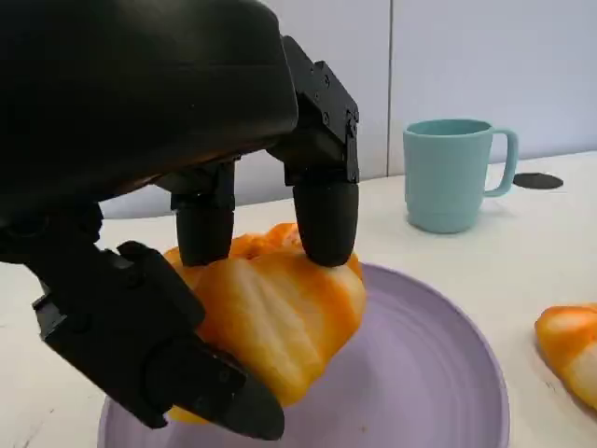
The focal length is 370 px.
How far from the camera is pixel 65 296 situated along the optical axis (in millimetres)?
72

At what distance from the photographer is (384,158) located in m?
0.485

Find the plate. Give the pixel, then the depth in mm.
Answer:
(438, 372), 198 mm

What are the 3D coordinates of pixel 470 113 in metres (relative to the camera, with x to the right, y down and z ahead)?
(0.214, -0.145, 0.469)

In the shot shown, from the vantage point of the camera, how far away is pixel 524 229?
1.116 ft

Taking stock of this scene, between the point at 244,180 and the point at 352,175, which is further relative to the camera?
the point at 244,180

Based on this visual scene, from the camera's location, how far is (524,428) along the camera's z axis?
0.580 ft

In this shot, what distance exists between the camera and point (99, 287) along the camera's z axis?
2.97 inches

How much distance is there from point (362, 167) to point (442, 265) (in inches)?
8.57

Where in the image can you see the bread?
(270, 316)

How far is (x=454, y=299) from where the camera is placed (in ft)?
0.870

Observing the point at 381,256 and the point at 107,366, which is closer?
the point at 107,366

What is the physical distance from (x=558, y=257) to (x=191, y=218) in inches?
11.58

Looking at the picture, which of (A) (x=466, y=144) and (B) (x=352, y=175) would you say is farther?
(A) (x=466, y=144)

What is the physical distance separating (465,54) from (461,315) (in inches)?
13.84

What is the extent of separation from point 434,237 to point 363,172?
17.5 cm

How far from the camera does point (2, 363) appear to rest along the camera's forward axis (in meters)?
0.246

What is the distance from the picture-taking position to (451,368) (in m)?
0.197

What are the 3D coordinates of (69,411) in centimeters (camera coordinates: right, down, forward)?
(-13.5, 10.7, 20.9)
